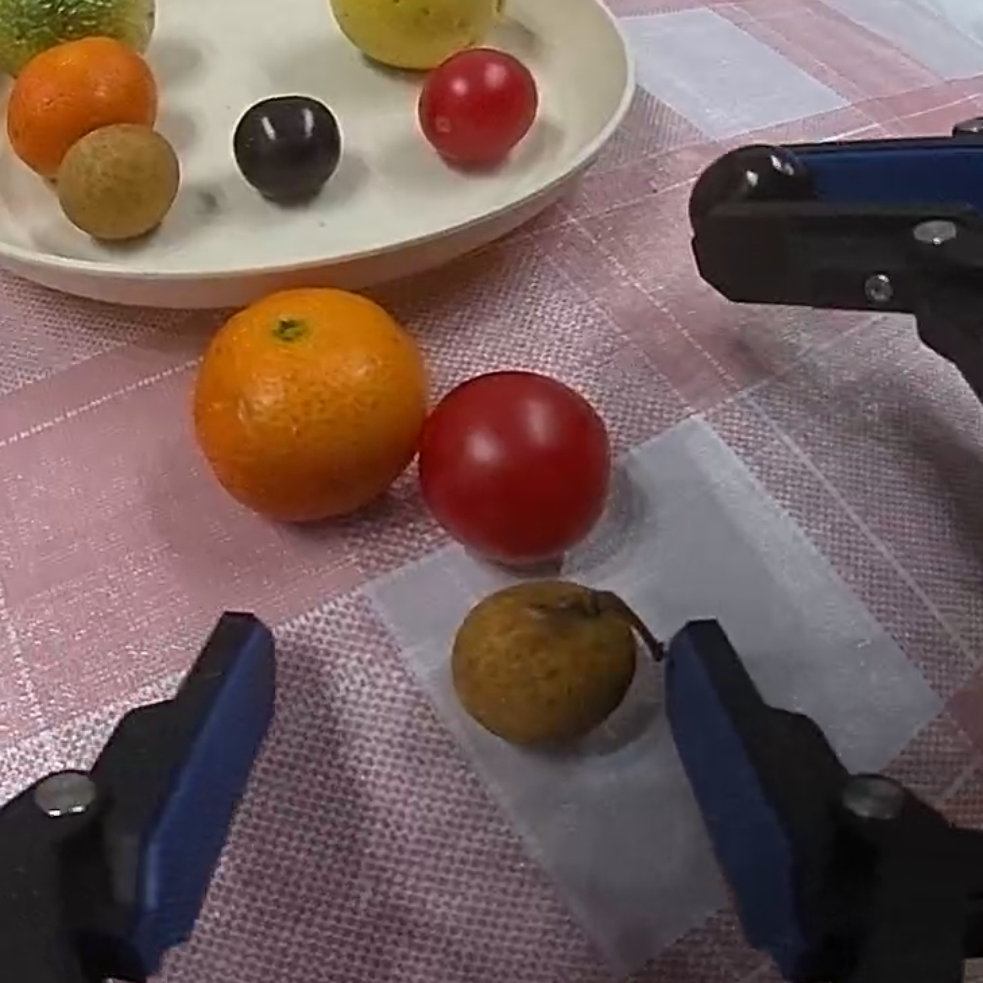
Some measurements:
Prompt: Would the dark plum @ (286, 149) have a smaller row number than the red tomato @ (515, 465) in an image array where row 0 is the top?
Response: yes

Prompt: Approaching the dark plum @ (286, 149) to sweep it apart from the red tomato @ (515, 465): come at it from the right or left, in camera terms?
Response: right

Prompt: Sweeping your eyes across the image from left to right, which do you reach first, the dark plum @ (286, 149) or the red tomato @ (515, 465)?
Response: the dark plum

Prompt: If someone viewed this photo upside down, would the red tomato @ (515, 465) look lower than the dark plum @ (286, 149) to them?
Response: no

